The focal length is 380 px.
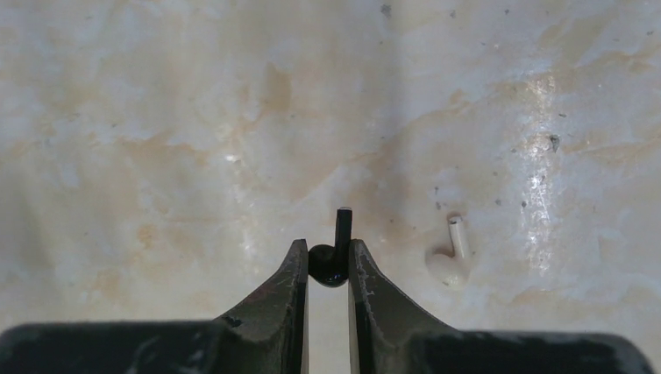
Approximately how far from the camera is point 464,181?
6.31 inches

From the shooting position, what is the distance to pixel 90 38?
0.188 metres

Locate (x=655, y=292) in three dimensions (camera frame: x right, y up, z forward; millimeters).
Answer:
(137, -45, 152)

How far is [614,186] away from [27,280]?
0.331 meters

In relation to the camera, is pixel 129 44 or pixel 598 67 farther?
pixel 129 44

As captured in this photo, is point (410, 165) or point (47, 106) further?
point (47, 106)

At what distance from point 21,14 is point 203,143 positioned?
0.113 metres

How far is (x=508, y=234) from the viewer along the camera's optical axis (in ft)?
0.530

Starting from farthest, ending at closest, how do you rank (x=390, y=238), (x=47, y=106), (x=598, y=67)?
(x=47, y=106)
(x=390, y=238)
(x=598, y=67)

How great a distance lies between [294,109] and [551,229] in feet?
0.402

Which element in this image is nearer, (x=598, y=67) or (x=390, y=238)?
(x=598, y=67)

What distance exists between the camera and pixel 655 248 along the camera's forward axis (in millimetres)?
148

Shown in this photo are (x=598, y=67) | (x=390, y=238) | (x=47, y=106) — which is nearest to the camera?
(x=598, y=67)

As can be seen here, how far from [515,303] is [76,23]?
0.248 meters

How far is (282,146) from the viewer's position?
0.177 m

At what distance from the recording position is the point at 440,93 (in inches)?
6.05

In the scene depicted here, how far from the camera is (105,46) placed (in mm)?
187

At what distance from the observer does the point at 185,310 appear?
220 mm

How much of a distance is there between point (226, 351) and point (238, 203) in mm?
159

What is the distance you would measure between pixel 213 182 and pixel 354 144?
7.5 cm

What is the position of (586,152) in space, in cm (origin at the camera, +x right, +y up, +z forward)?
(10.1, 1.4, 14.5)

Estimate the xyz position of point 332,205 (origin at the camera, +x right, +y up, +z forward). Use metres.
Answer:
(0.001, -0.009, 0.179)

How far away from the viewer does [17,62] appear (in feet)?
0.666
